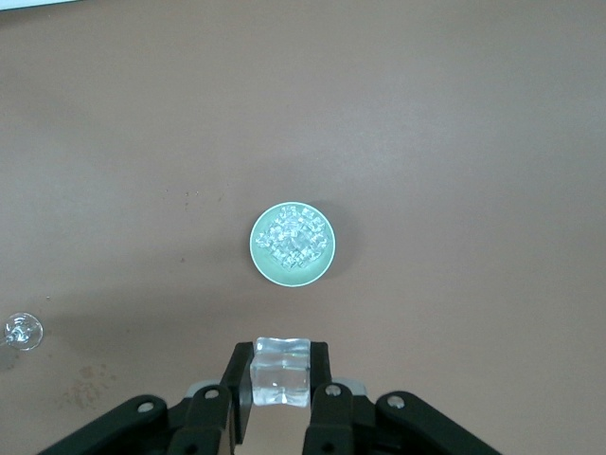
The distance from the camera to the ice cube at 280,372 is 5.7 inches.
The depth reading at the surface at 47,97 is 24.1 inches.
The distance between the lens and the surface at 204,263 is 25.0 inches.
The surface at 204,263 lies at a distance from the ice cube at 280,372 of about 20.4 inches.
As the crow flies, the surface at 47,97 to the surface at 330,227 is 20.6 inches.
